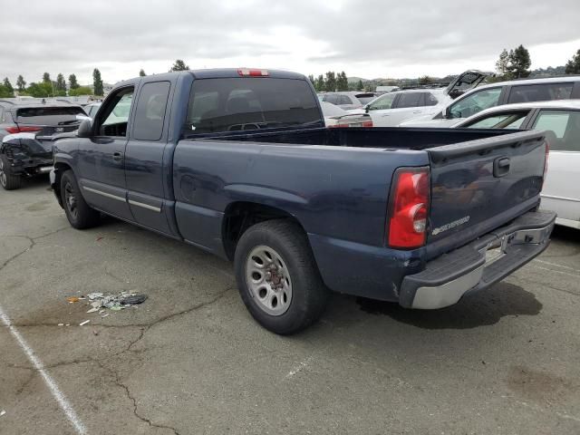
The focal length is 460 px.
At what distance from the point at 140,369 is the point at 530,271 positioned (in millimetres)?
3500

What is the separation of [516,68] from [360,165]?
6075 centimetres

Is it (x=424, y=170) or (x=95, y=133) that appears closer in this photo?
(x=424, y=170)

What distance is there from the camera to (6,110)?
9609 mm

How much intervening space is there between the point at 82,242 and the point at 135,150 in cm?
204

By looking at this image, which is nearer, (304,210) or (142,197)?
(304,210)

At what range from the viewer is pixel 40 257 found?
16.8 ft

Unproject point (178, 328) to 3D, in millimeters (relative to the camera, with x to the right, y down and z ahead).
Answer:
(-849, 842, 3463)

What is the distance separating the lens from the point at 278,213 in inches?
121

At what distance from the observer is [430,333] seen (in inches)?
129

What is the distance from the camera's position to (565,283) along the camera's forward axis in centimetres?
397

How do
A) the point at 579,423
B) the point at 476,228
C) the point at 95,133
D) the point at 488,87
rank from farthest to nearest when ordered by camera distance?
the point at 488,87, the point at 95,133, the point at 476,228, the point at 579,423

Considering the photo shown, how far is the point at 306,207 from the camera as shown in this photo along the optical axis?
2764mm

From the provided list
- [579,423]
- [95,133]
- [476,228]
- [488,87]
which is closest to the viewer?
[579,423]

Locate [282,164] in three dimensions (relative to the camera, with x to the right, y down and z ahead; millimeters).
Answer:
(-49, -335, 2883)

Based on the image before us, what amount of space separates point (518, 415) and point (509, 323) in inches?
41.7

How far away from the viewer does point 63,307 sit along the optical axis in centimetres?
386

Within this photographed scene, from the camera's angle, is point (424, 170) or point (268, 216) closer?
point (424, 170)

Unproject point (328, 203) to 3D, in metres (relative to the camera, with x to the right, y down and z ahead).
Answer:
(0.22, -0.08, 2.65)

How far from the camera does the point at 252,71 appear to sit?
4.36m

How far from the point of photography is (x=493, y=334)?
10.5 ft

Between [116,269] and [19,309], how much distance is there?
989mm

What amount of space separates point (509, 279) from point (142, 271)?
3.50 meters
